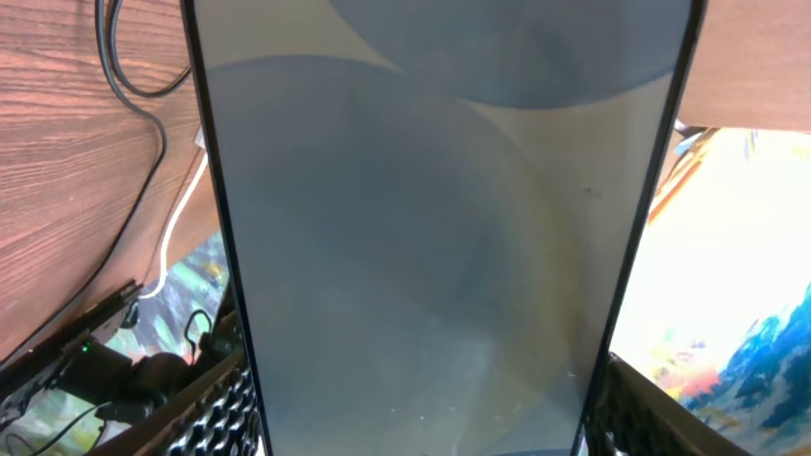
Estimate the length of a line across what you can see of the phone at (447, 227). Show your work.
Physical size: about 7.3 cm
Edges: (223, 227), (643, 227)
Size in the image = 643 - 223 = 420 px
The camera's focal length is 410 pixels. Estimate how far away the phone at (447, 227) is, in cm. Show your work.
Distance from the camera = focal length * physical size / size in the image = 410 * 7.3 / 420 = 7.1 cm
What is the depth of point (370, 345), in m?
0.082
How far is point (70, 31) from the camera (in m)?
0.266
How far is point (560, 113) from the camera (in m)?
0.063
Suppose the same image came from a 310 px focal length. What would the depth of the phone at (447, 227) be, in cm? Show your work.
Distance from the camera = focal length * physical size / size in the image = 310 * 7.3 / 420 = 5.4 cm
